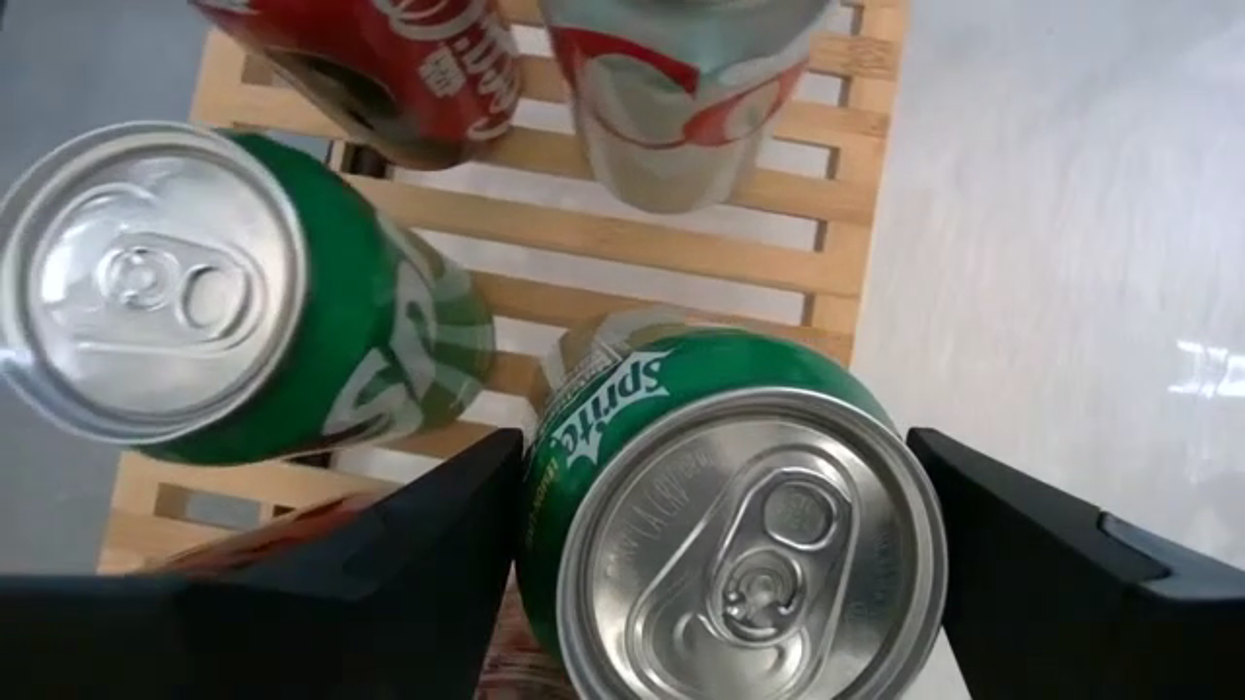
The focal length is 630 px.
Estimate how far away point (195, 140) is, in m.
0.108
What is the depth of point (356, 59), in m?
0.142
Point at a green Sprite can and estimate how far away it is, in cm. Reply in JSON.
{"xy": [730, 514], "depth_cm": 8.5}
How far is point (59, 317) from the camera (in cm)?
10.5
